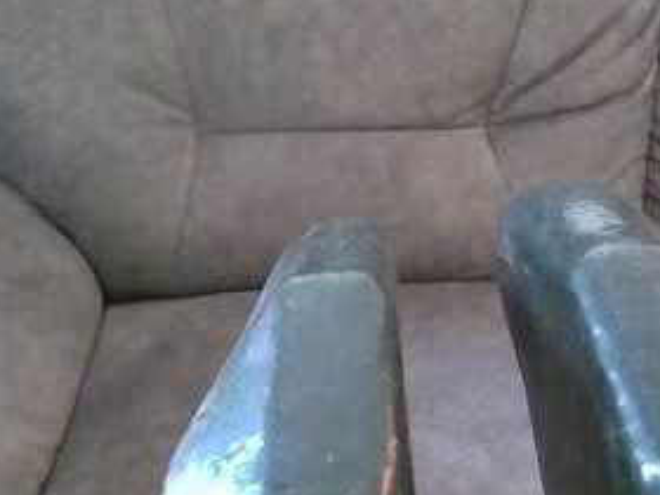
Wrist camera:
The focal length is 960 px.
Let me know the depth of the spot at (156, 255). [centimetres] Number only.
71.8
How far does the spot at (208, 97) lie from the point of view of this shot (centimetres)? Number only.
69.8
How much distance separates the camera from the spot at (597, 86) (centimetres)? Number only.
74.3
